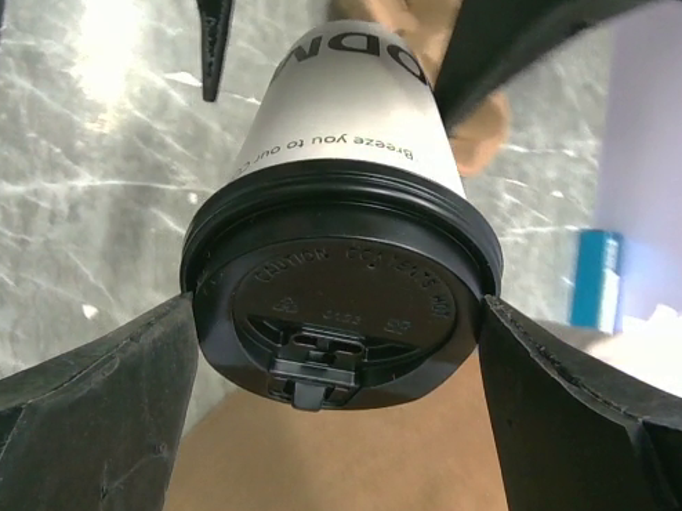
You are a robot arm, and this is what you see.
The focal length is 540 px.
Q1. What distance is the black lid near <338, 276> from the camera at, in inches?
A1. About 5 in from the camera.

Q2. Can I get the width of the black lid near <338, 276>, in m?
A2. Around 0.08 m across.

